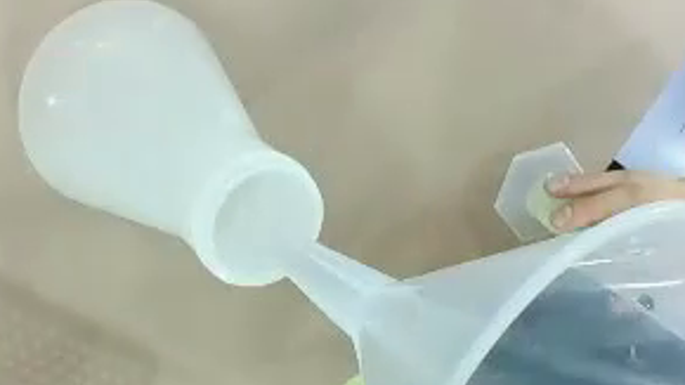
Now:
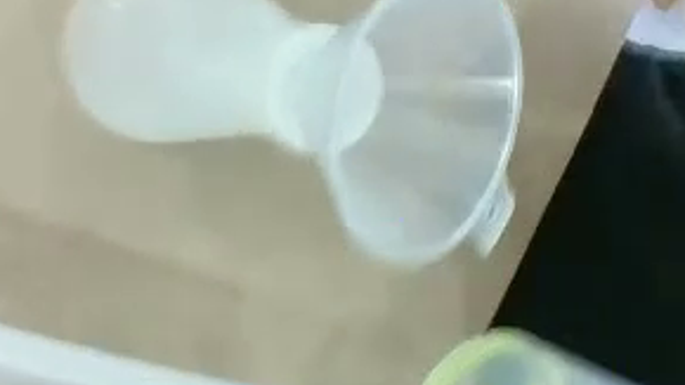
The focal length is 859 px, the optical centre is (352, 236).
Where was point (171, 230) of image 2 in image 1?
[97, 291]
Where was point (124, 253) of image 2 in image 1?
[45, 306]
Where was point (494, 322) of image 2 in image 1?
out of view
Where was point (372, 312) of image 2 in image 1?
out of view
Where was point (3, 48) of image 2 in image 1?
out of view
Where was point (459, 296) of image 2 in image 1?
out of view
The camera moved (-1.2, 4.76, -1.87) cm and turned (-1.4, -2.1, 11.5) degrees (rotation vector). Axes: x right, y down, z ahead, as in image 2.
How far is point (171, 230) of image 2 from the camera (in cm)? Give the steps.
In image 1: (97, 291)
Lens distortion: too large to triangulate
Depth: about 47.6 cm
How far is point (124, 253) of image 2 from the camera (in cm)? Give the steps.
In image 1: (45, 306)
Lens distortion: too large to triangulate
Depth: about 46.3 cm
